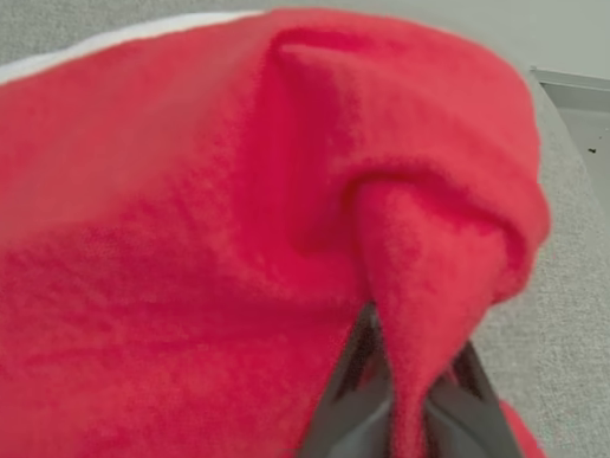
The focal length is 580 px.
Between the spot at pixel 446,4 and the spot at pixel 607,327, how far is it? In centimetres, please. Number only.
52.0
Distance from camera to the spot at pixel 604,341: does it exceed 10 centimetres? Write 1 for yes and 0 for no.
1
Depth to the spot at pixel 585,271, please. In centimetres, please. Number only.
26.5
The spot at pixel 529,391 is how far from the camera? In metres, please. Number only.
0.216
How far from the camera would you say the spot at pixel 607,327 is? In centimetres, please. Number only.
24.9
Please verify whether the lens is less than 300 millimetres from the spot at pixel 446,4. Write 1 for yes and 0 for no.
0
